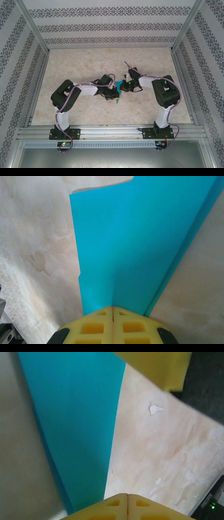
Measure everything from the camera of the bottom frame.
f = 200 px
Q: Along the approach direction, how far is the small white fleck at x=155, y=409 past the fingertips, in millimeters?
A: 45
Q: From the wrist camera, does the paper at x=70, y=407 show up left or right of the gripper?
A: left
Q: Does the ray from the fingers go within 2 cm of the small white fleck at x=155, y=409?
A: no
